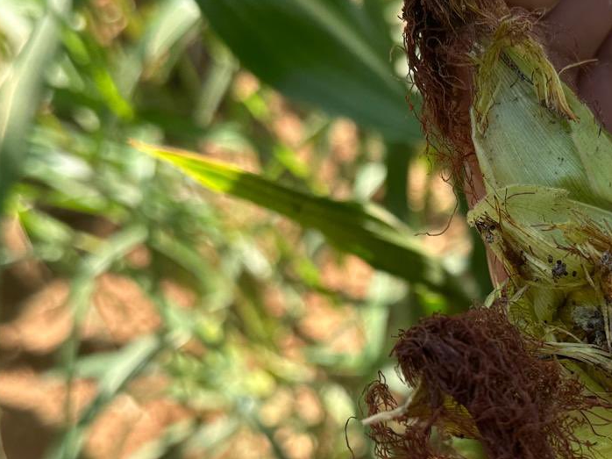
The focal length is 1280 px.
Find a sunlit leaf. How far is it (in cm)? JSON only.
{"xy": [325, 219], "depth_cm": 24.2}
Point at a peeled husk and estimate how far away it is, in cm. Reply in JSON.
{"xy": [591, 312], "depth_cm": 20.9}
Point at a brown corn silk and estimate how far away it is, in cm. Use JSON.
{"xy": [512, 440], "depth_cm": 19.9}
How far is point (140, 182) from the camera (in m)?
0.31
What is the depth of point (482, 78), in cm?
22.0
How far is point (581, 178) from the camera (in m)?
0.21
